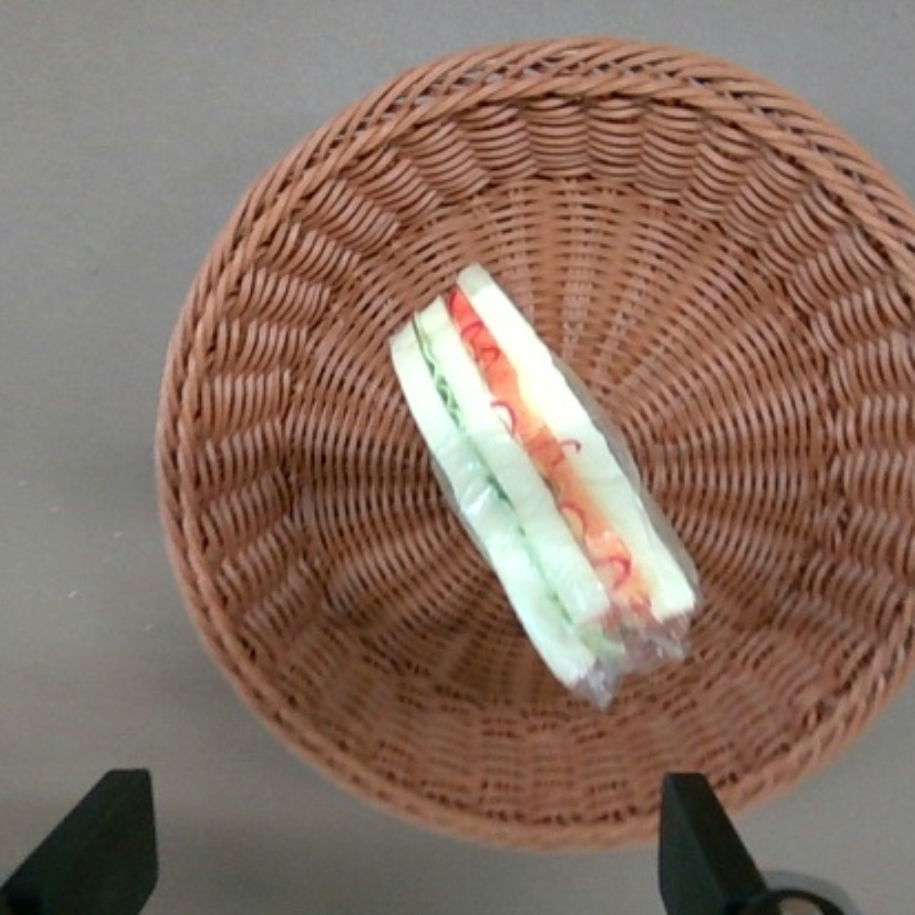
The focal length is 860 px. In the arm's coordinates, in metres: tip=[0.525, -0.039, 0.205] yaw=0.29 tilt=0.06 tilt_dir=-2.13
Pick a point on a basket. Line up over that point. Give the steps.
Basket: pixel (829, 300)
Spot straight below the gripper: (466, 542)
Error right in the image ≈ 0.135 m
Error up in the image ≈ 0.094 m
Image right, in the arm's axes = (cos(yaw), sin(yaw)) = (cos(0.29), sin(0.29)) = (0.958, 0.286)
Image up, in the arm's axes = (-sin(yaw), cos(yaw)) = (-0.286, 0.958)
Move = error right · image right + error up · image up = 0.135 · (0.958, 0.286) + 0.094 · (-0.286, 0.958) = (0.102, 0.129) m
Target = tip + move = (0.525, -0.039) + (0.102, 0.129) = (0.627, 0.090) m
Distance to move = √(0.102² + 0.129²) = 0.164 m
Lined up already (within 0.02 m)? 0.164 ≥ 0.02, so no
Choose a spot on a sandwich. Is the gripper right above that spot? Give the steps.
Sandwich: pixel (539, 488)
Spot straight below the gripper: (466, 542)
Error right in the image ≈ 0.027 m
Error up in the image ≈ 0.038 m
Image right, in the arm's axes = (cos(yaw), sin(yaw)) = (cos(0.29), sin(0.29)) = (0.958, 0.286)
Image up, in the arm's axes = (-sin(yaw), cos(yaw)) = (-0.286, 0.958)
Move = error right · image right + error up · image up = 0.027 · (0.958, 0.286) + 0.038 · (-0.286, 0.958) = (0.015, 0.044) m
Target = tip + move = (0.525, -0.039) + (0.015, 0.044) = (0.540, 0.005) m
Distance to move = √(0.015² + 0.044²) = 0.046 m
Lined up (within 0.02 m)? 0.046 ≥ 0.02, so no
